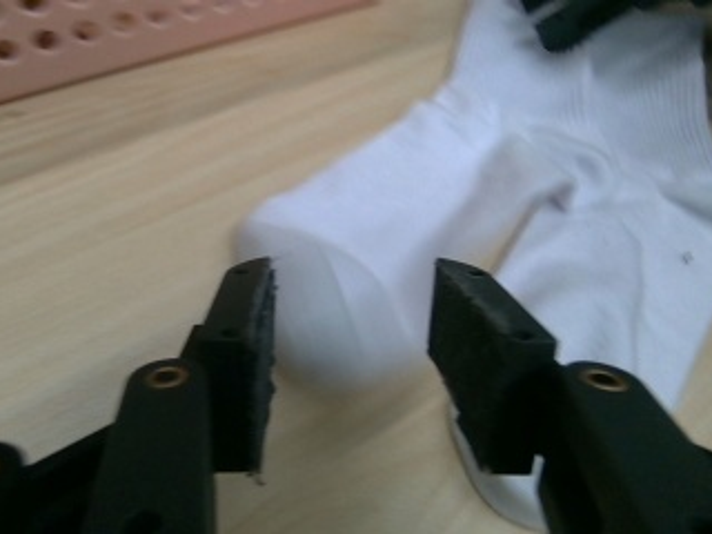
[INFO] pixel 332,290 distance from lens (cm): 17.0
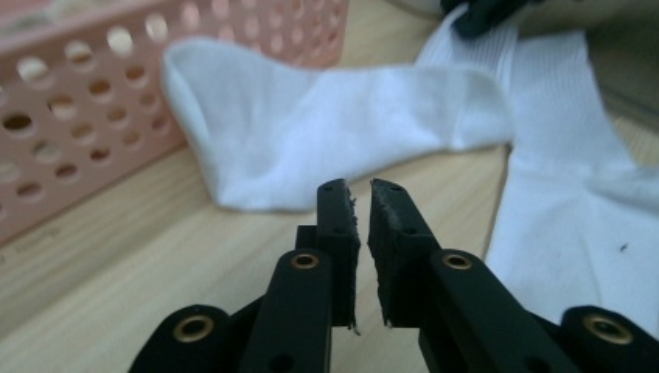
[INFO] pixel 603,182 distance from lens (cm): 19.5
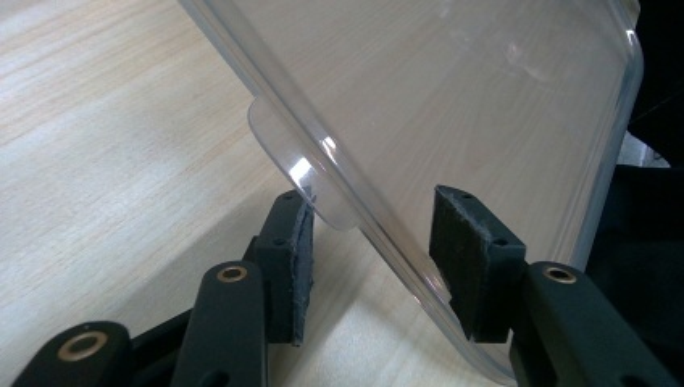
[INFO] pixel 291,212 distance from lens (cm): 8.6
